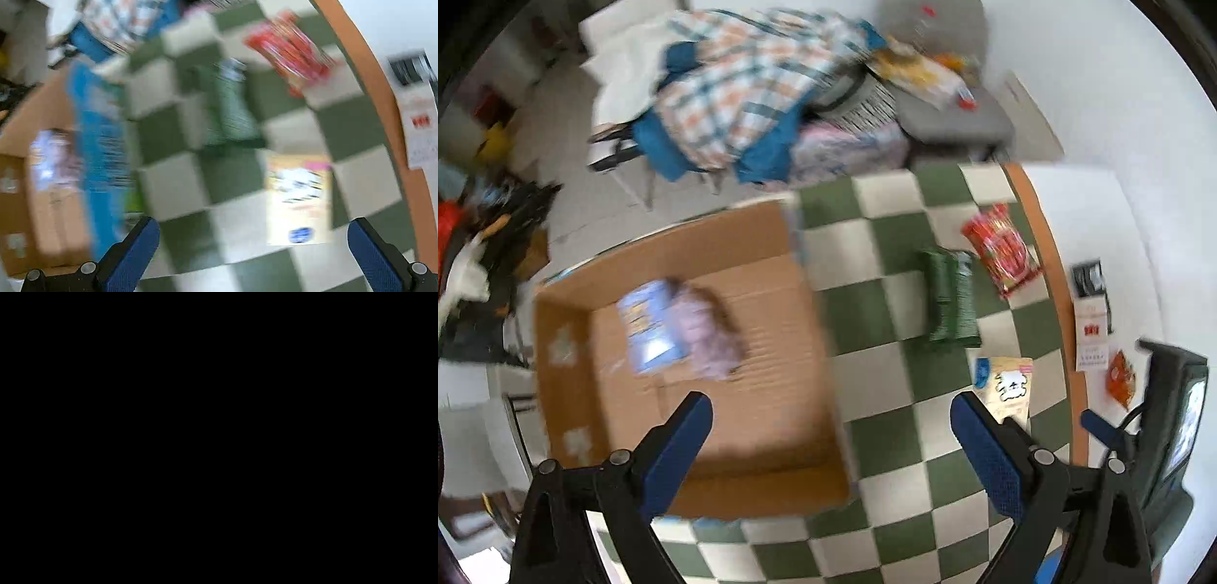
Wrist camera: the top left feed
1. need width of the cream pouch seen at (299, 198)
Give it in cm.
6.6 centimeters
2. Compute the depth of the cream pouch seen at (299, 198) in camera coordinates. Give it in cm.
22.0 centimeters
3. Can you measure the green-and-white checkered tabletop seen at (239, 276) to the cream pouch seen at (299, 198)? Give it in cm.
13.1 centimeters
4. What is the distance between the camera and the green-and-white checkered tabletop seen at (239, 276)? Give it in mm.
257 millimeters
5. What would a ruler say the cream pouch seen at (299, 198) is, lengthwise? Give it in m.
0.093 meters
